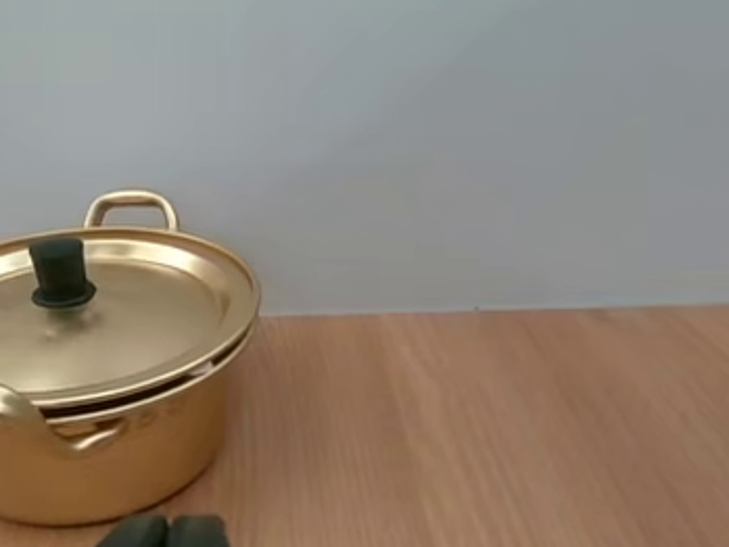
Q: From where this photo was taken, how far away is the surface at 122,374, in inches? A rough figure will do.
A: about 12 in
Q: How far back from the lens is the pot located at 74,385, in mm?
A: about 286 mm
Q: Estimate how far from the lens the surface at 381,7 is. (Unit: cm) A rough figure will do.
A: about 44 cm
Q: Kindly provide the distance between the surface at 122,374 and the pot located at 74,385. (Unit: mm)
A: about 18 mm
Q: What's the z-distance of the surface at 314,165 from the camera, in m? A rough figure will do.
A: about 0.47 m
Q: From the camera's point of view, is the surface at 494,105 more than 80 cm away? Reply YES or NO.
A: NO
